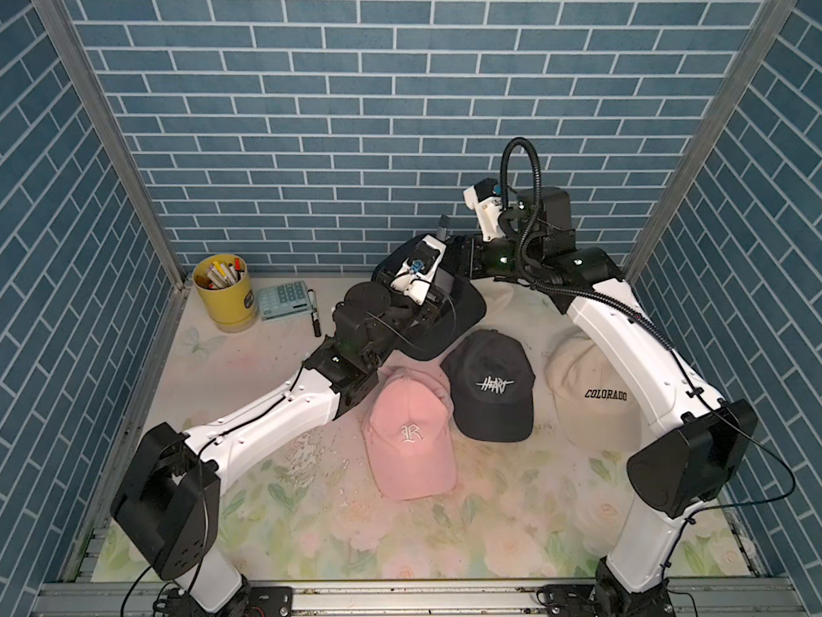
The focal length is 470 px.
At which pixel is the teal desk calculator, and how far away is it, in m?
(276, 302), 1.149 m
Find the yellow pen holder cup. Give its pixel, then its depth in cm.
(222, 282), 107.0 cm
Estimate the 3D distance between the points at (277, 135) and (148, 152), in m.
0.280
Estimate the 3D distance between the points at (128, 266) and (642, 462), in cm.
104.0
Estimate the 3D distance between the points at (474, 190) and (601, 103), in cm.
42.1
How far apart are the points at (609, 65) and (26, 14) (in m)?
0.986
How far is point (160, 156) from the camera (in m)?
1.002
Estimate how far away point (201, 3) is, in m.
0.791
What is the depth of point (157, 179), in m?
1.053
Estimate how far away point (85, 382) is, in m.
0.885
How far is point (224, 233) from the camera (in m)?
1.175
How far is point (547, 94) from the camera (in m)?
0.909
